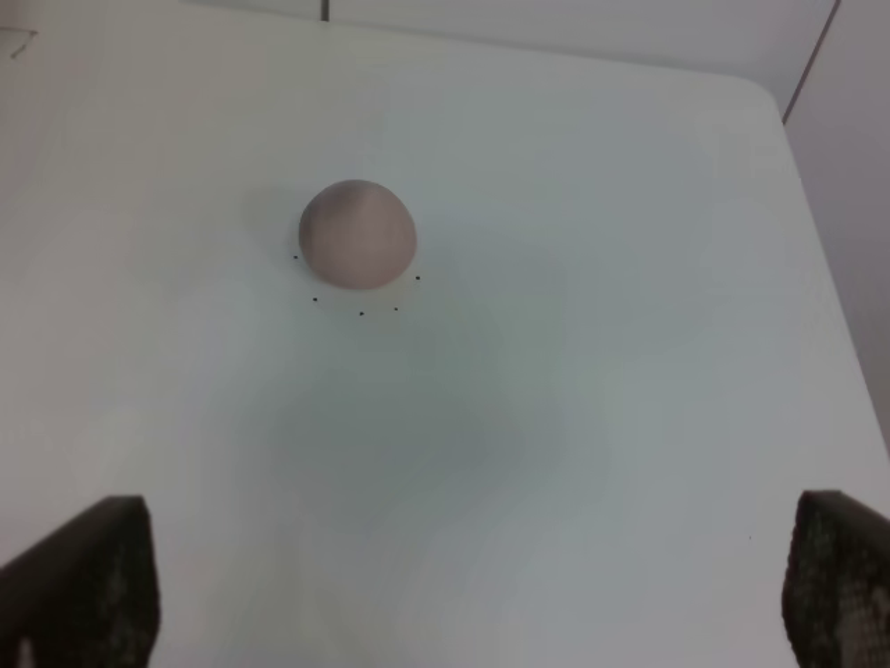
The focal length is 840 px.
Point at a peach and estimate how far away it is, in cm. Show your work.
Location: (358, 234)
Edge pixels: (298, 235), (416, 235)
Span in pixels = 416 − 298 = 118 px
Real span ≈ 6.3 cm
Distance from the camera = focal length × real span ÷ span in pixels = 840 × 6.3 ÷ 118 = 44.8 cm
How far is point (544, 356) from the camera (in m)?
0.432
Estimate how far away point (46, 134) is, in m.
0.505
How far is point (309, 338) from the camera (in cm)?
42.3
